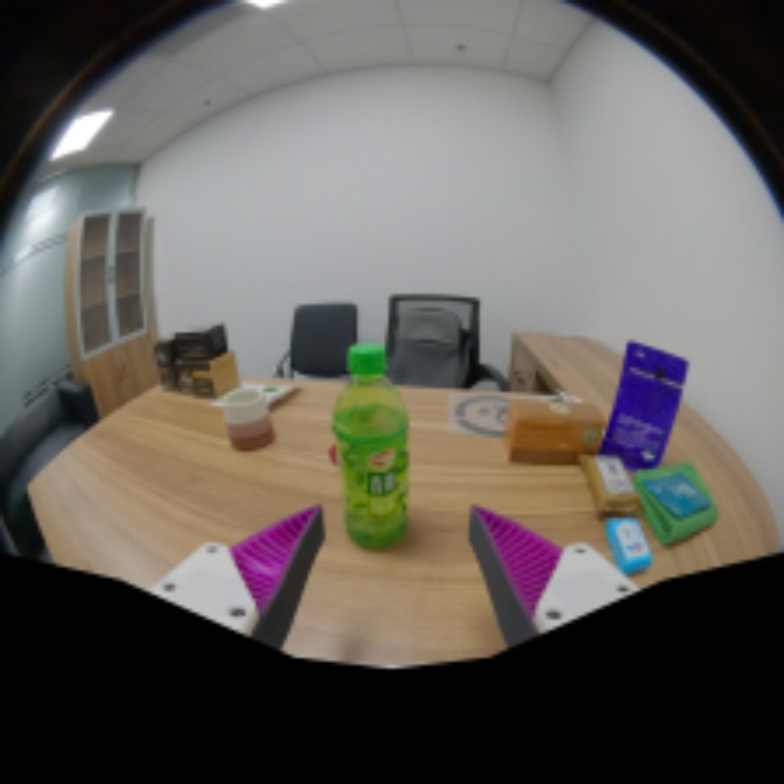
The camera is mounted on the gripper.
Is the green bottle more than 12 cm wide, edge to edge?
no
Which is further off, the orange box at <540, 432> or the green bottle? Reply in plain English.
Probably the orange box.
From the orange box at <540, 432>, how far is the green bottle at <369, 418>? (in cm) Reply in plain English.
Best guess: 28.2 cm.
